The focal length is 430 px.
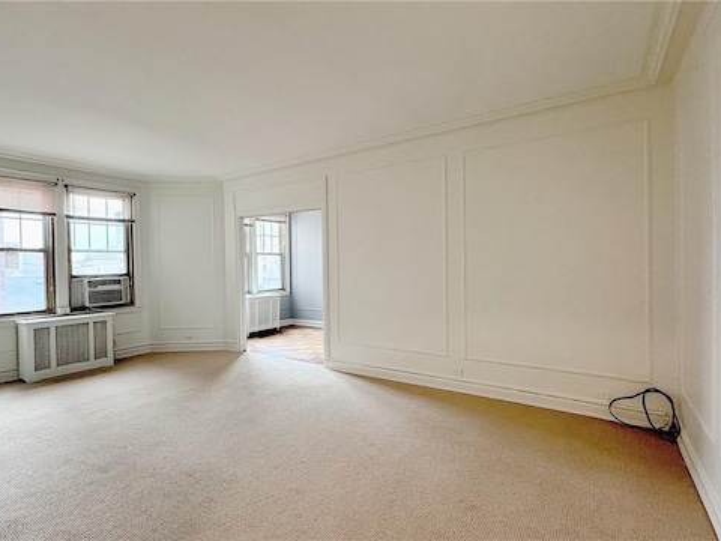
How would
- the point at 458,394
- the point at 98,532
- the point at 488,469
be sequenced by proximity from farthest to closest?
the point at 458,394 > the point at 488,469 > the point at 98,532

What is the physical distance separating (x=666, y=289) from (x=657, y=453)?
3.79 feet

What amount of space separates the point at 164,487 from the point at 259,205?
3973mm

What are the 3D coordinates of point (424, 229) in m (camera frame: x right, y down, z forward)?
(0.63, -0.42, 4.38)

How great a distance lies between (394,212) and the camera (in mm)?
4561

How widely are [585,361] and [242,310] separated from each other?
4284 mm

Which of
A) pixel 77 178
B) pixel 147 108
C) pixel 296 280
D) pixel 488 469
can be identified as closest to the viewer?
pixel 488 469

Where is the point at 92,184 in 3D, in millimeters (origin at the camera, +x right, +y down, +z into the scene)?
(-3574, -1149, 5339)

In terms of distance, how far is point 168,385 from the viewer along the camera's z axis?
433 centimetres

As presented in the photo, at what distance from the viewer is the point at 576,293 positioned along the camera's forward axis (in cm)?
367

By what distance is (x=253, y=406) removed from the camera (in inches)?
147

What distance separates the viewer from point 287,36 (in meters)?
2.42

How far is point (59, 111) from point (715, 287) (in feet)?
15.3

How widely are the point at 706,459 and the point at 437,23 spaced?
2.77 metres

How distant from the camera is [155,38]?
2347 mm

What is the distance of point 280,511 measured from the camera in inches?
85.5

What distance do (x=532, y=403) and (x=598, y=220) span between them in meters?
1.63

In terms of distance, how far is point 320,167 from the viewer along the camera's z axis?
507cm

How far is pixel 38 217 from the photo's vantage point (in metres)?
4.83

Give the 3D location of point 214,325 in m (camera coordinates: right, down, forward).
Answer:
(-2.19, 0.82, 6.14)

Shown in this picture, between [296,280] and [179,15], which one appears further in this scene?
[296,280]

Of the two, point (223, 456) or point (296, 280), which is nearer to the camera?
point (223, 456)

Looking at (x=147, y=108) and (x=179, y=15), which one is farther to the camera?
(x=147, y=108)
